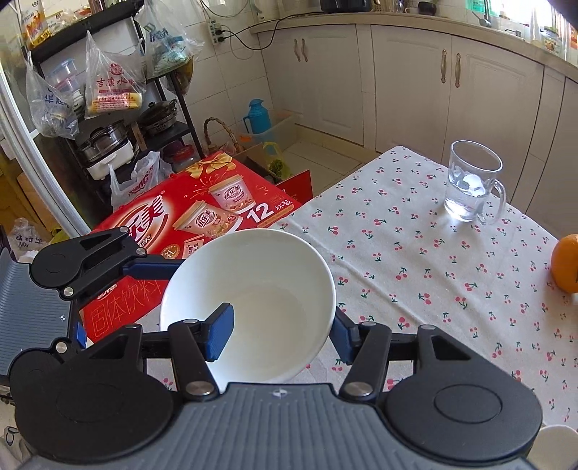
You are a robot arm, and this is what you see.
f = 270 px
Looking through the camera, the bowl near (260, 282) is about seventeen centimetres away.
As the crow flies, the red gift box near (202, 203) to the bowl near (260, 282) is thirty-seven centimetres.
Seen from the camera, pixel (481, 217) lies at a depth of thirty-two centimetres.
